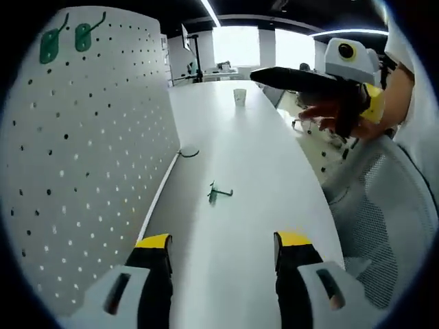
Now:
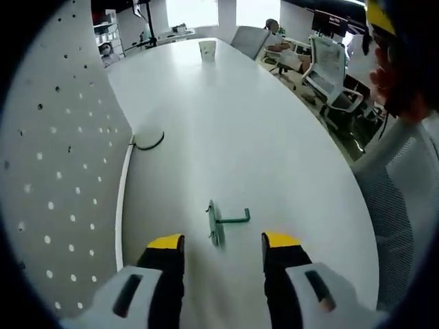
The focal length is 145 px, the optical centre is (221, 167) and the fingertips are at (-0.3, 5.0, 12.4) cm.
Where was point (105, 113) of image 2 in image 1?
[162, 125]
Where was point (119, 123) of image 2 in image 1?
[171, 134]
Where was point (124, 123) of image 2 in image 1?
[175, 136]
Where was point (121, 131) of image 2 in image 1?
[174, 142]
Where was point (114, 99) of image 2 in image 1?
[172, 115]
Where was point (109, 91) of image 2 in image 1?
[169, 108]
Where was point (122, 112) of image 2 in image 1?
[175, 127]
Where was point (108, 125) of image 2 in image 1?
[163, 134]
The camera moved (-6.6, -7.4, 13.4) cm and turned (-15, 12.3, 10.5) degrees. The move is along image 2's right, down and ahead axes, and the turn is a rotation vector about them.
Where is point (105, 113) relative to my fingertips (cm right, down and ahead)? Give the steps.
Same point in image 1: (162, 125)
Lens distortion: too large to triangulate
Estimated depth ≈ 13.0 cm
Right of the camera ≈ -14.6 cm
Down from the camera ≈ -6.8 cm
From the fingertips = (right, down, depth) - fingertips = (-14.6, -6.8, 13.0) - (-0.3, 5.0, 12.4) = (-14.3, -11.8, 0.6) cm
Between the fingers? no
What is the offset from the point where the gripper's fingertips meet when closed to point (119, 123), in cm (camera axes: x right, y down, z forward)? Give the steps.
Same point in image 1: (171, 134)
Lens distortion: too large to triangulate
Estimated depth ≈ 16.5 cm
Right of the camera ≈ -14.9 cm
Down from the camera ≈ -6.5 cm
From the fingertips = (right, down, depth) - fingertips = (-14.9, -6.5, 16.5) - (-0.3, 5.0, 12.4) = (-14.6, -11.5, 4.1) cm
Between the fingers? no
